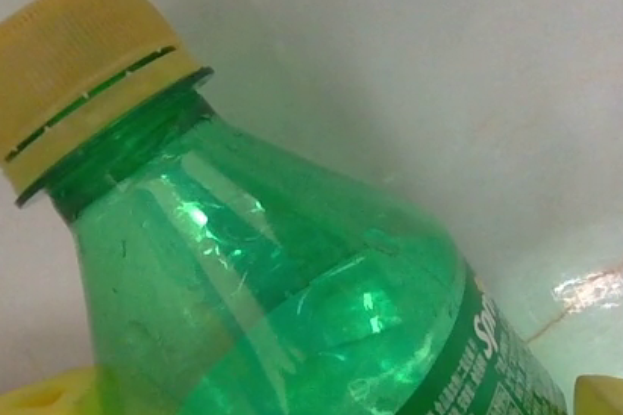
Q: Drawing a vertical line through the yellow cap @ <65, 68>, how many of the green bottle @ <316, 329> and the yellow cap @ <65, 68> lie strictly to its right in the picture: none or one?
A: one
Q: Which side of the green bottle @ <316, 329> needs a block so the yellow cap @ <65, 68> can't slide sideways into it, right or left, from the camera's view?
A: left
